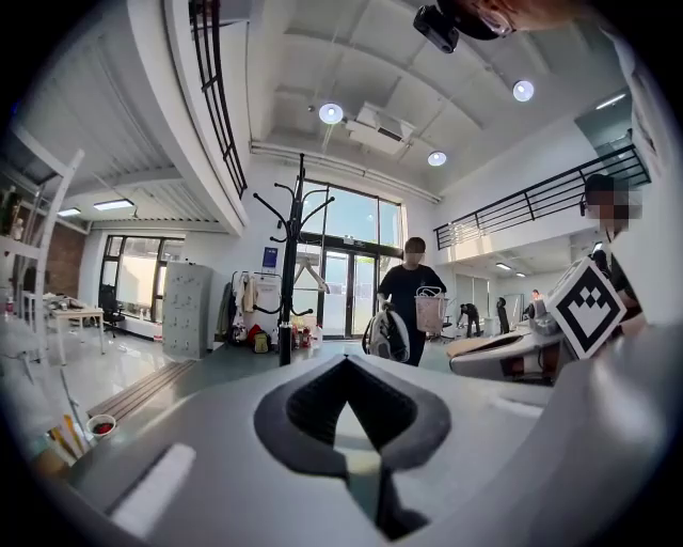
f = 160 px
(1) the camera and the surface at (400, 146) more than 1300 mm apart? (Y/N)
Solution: Y
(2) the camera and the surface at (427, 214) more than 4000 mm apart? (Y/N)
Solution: Y
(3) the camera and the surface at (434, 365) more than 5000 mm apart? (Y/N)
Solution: N
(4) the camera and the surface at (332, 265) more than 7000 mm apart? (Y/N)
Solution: N
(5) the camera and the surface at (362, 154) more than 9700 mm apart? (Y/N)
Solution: N
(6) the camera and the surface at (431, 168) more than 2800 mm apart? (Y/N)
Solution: Y
